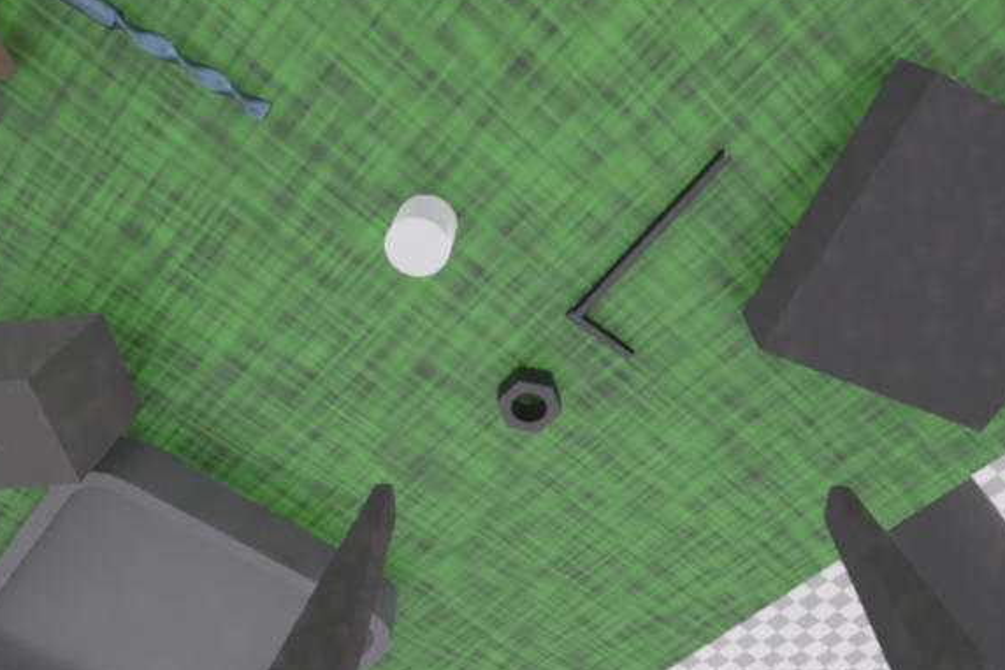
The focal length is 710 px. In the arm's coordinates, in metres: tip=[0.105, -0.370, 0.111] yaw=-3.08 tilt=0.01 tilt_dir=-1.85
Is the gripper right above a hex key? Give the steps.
Hex key: pixel (636, 250)
Going straight down, the gripper lands at: (580, 219)
Error right in the picture ~ 0.017 m
Error up in the picture ~ -0.009 m
Picture right, in the arm's axes = (cos(yaw), sin(yaw)) = (cos(-3.08), sin(-3.08)) = (-0.998, -0.062)
Picture up, in the arm's axes = (-sin(yaw), cos(yaw)) = (0.062, -0.998)
Move = error right * picture right + error up * picture up = 0.017 * (-0.998, -0.062) + (-0.009) * (0.062, -0.998) = (-0.018, 0.008) m
Target = tip + move = (0.105, -0.370) + (-0.018, 0.008) = (0.087, -0.362) m
Distance to move = sqrt((-0.018)**2 + 0.008**2) = 0.01970 m
Lined up (within 0.02 m)? 0.01970 < 0.02, so yes
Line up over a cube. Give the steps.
Cube: pixel (25, 403)
Going straight down, the gripper lands at: (580, 219)
Error right in the picture ~ -0.158 m
Error up in the picture ~ -0.042 m
Picture right, in the arm's axes = (cos(yaw), sin(yaw)) = (cos(-3.08), sin(-3.08)) = (-0.998, -0.062)
Picture up, in the arm's axes = (-sin(yaw), cos(yaw)) = (0.062, -0.998)
Move = error right * picture right + error up * picture up = -0.158 * (-0.998, -0.062) + (-0.042) * (0.062, -0.998) = (0.155, 0.052) m
Target = tip + move = (0.105, -0.370) + (0.155, 0.052) = (0.260, -0.318) m
Distance to move = sqrt(0.155**2 + 0.052**2) = 0.163 m
Lined up before moving (within 0.02 m)? 0.163 >= 0.02, so no
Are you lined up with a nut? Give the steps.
Nut: pixel (529, 412)
Going straight down, the gripper lands at: (580, 219)
Error right in the picture ~ -0.015 m
Error up in the picture ~ -0.069 m
Picture right, in the arm's axes = (cos(yaw), sin(yaw)) = (cos(-3.08), sin(-3.08)) = (-0.998, -0.062)
Picture up, in the arm's axes = (-sin(yaw), cos(yaw)) = (0.062, -0.998)
Move = error right * picture right + error up * picture up = -0.015 * (-0.998, -0.062) + (-0.069) * (0.062, -0.998) = (0.011, 0.070) m
Target = tip + move = (0.105, -0.370) + (0.011, 0.070) = (0.116, -0.300) m
Distance to move = sqrt(0.011**2 + 0.070**2) = 0.071 m
Lined up (within 0.02 m)? 0.071 >= 0.02, so no
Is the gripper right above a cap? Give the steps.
Cap: pixel (420, 236)
Going straight down, the gripper lands at: (580, 219)
Error right in the picture ~ -0.046 m
Error up in the picture ~ 0.002 m
Picture right, in the arm's axes = (cos(yaw), sin(yaw)) = (cos(-3.08), sin(-3.08)) = (-0.998, -0.062)
Picture up, in the arm's axes = (-sin(yaw), cos(yaw)) = (0.062, -0.998)
Move = error right * picture right + error up * picture up = -0.046 * (-0.998, -0.062) + 0.002 * (0.062, -0.998) = (0.046, 0.001) m
Target = tip + move = (0.105, -0.370) + (0.046, 0.001) = (0.151, -0.369) m
Distance to move = sqrt(0.046**2 + 0.001**2) = 0.046 m
Lined up (within 0.02 m)? 0.046 >= 0.02, so no
